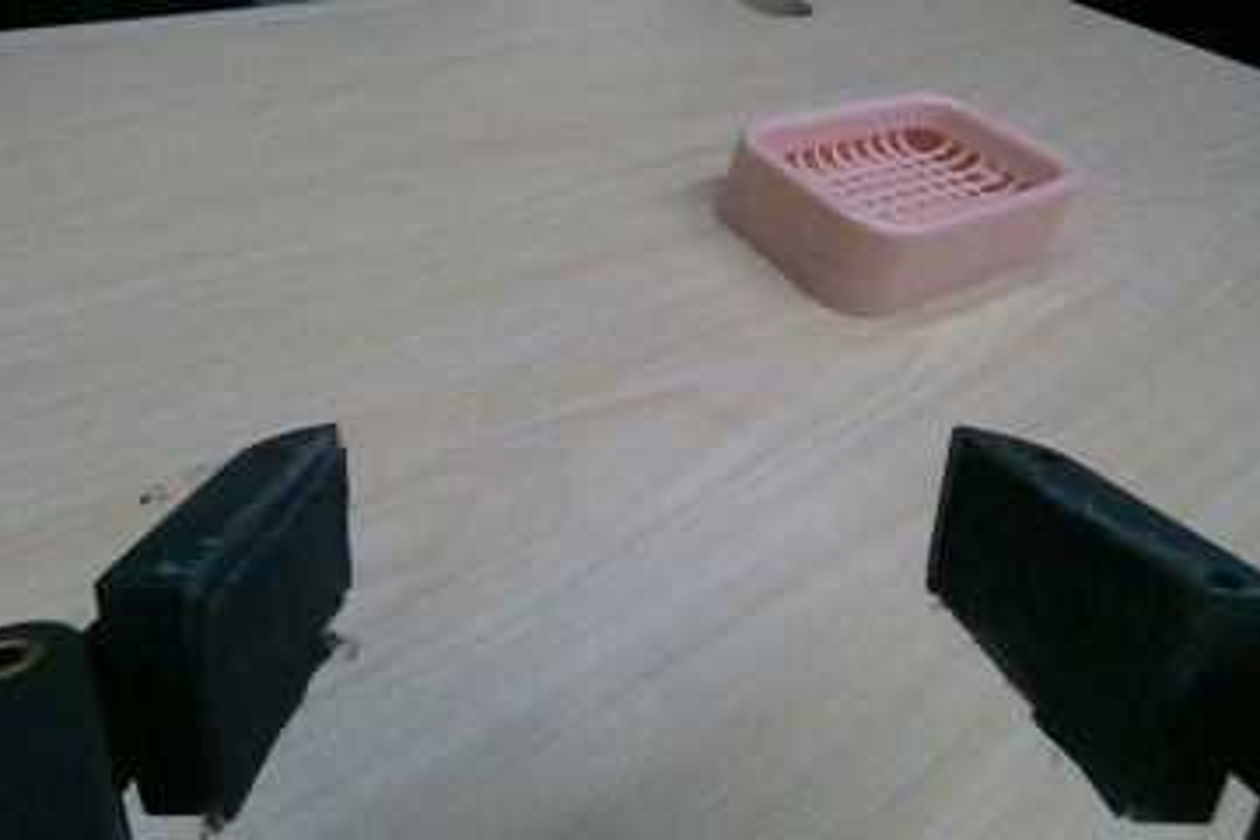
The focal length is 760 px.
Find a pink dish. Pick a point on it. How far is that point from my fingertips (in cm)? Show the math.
Where the fingertips would meet: pixel (639, 470), depth ≈ 11.4 cm
Pink dish: pixel (946, 222), depth ≈ 24.8 cm
Ahead = object depth - fingertip depth = 24.8 - 11.4 = 13.4 cm
Right of the fingertips ≈ 11.3 cm
Down from the fingertips ≈ -7.3 cm
Distance = √(ahead² + right² + down²) = √(13.4² + 11.3² + (-7.3)²) = 19.0 cm
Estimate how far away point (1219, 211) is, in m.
0.349
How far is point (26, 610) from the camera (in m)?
0.164
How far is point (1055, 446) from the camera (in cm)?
23.0
